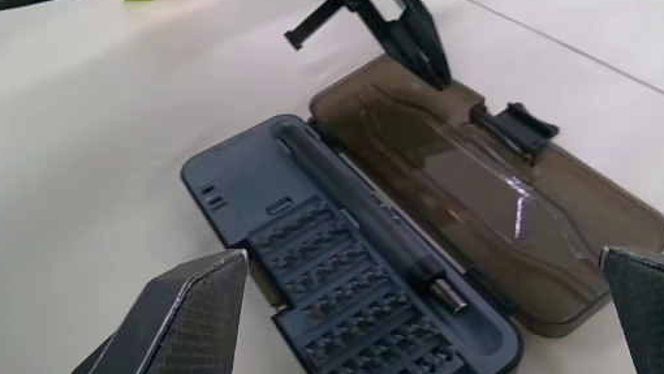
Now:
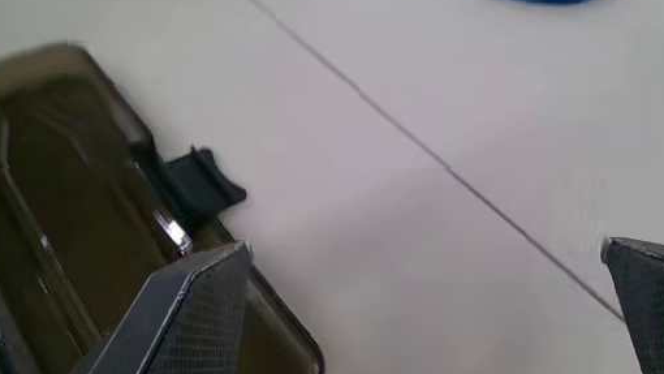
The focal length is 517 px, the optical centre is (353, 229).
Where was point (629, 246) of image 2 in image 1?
on the gripper
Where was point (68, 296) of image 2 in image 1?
[466, 197]
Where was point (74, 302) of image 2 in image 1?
[472, 200]
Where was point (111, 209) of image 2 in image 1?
[470, 148]
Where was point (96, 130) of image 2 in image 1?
[439, 104]
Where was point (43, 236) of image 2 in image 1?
[434, 166]
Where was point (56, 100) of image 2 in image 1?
[403, 89]
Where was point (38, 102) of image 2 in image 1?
[392, 91]
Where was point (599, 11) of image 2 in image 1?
out of view
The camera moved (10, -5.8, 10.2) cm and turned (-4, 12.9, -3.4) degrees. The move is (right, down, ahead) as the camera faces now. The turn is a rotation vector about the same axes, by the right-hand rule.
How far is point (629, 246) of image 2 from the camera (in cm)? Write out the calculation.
In image 1: it moves with the camera, so can't triangulate
Estimated depth ≈ 9.3 cm
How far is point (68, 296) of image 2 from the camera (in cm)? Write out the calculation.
In image 1: (466, 197)
Lens distortion: small
Corrected for the turn = (466, 197) rotated by (4, -12.9, 3.4) degrees = (351, 165)
Shift in x = 351 - 68 = 283 px
Pixels from centre = 351 - 353 = -2 px
Depth = (focal length * move right - pixels from centre * move ahead) / shift = (517 * 10 - (-2) * 10.2) / 283 = (5170 - (-20.4)) / 283 = 5190.4 / 283 = 18.3 cm
